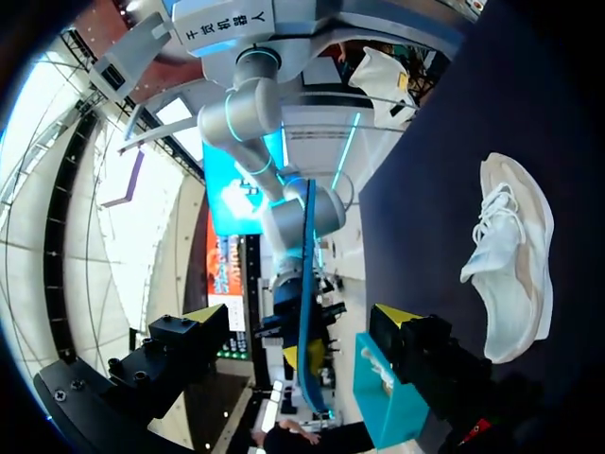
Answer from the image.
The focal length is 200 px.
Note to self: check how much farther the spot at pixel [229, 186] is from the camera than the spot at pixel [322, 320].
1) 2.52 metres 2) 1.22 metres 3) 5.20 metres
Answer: 2
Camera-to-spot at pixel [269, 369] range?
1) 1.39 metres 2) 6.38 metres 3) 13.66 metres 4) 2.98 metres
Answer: 2
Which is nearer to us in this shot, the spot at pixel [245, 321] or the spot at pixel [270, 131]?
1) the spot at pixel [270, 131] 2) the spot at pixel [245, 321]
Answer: 1
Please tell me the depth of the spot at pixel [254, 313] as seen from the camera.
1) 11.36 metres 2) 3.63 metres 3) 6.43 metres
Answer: 3
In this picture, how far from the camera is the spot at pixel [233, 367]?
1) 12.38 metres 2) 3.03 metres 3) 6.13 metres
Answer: 3
